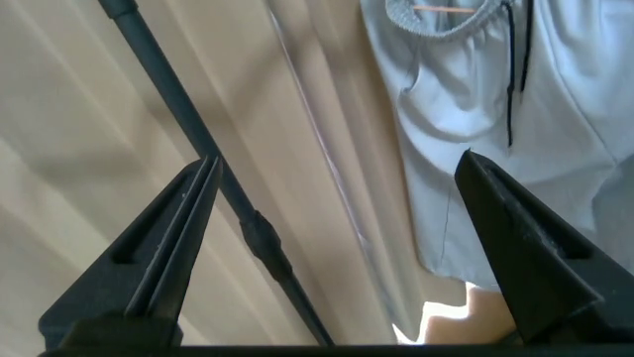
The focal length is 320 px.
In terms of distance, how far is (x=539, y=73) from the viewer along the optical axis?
0.301m

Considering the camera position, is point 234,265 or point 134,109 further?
point 234,265

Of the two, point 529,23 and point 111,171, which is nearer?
point 529,23

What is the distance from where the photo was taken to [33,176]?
1.326 feet

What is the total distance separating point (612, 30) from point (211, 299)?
0.646 m

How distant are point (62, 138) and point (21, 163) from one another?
62 millimetres

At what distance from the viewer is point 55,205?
428 mm

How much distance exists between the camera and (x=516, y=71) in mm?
324

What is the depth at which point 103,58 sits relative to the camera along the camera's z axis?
374mm

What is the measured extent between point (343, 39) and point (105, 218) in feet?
1.432

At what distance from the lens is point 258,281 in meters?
0.604

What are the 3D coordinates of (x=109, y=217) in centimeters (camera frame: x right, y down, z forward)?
(-29.9, 6.0, 46.2)

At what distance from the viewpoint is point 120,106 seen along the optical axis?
0.400 m

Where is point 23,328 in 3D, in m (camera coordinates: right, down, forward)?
(-0.461, 0.242, 0.500)

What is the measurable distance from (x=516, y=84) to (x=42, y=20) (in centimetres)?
50.5

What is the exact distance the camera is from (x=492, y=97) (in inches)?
14.12

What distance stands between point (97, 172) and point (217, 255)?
0.731 feet

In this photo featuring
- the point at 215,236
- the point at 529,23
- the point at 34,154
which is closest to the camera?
the point at 529,23

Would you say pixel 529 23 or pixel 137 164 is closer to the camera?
pixel 529 23

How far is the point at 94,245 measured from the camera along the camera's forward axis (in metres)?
0.471

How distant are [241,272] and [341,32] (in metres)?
0.436

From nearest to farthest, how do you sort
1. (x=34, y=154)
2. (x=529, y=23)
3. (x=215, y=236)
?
(x=529, y=23) < (x=34, y=154) < (x=215, y=236)

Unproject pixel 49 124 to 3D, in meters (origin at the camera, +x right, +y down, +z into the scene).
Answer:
(-0.320, -0.063, 0.381)
